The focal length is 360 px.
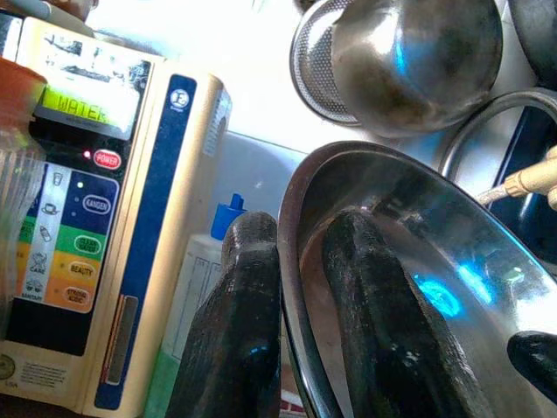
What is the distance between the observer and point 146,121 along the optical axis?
9.64 inches

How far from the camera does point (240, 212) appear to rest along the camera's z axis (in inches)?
10.40

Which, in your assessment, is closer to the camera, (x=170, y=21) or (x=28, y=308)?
(x=28, y=308)

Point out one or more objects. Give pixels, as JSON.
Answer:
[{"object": "white-and-blue water dispenser", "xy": [111, 226]}]

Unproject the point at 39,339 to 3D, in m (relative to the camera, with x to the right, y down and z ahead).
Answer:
(-0.170, 0.093, 0.250)

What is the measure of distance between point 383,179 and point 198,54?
0.350 metres

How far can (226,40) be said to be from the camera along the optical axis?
1.433ft

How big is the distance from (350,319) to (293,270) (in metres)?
0.017

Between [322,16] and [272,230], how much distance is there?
0.398 meters

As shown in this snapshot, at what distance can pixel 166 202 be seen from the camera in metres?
0.251

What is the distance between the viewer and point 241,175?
44.3 cm

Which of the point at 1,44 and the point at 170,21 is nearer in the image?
the point at 1,44

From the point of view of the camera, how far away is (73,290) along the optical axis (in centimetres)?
24.9

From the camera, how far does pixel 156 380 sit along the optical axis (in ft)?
0.863

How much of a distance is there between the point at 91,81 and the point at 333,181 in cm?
19.5

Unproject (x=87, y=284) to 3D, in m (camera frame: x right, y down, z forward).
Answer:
(-0.136, 0.054, 0.250)

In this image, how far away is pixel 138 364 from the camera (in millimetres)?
261

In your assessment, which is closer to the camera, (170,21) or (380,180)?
(380,180)
